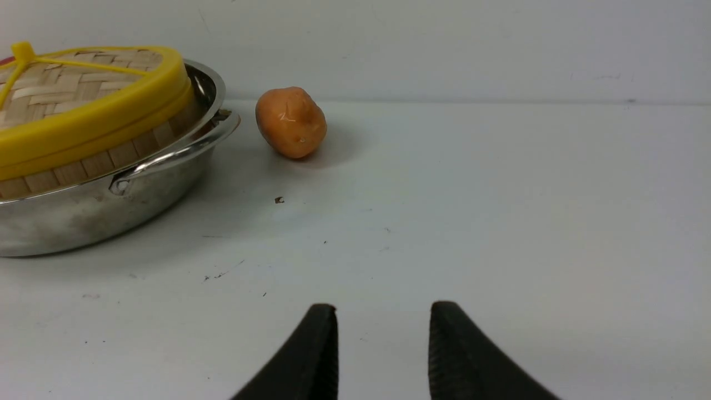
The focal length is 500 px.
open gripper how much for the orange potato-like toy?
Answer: About 70 mm
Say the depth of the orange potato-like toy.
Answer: About 445 mm
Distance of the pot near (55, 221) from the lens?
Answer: About 345 mm
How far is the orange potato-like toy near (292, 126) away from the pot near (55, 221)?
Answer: About 195 mm
